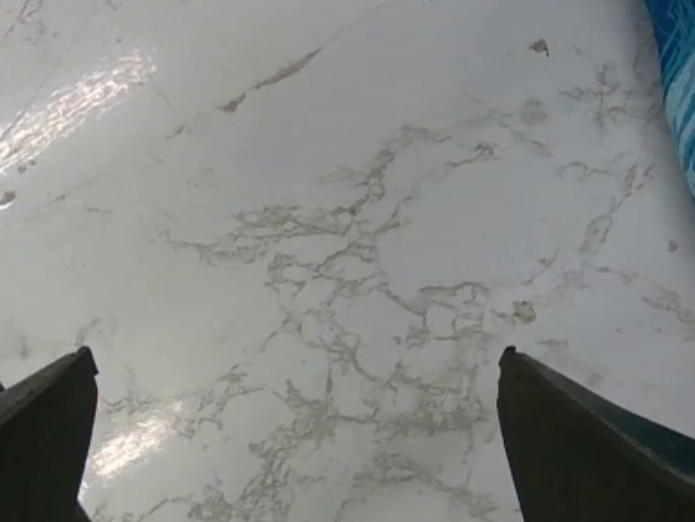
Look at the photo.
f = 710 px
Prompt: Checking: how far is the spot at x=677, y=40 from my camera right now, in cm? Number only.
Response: 30.5

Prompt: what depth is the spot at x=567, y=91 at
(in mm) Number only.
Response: 349

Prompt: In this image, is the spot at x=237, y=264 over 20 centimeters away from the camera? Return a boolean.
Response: true

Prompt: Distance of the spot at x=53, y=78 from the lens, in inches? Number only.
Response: 12.4

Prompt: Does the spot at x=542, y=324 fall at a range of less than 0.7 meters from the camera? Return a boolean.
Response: true

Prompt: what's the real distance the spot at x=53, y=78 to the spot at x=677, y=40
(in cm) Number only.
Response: 27.3

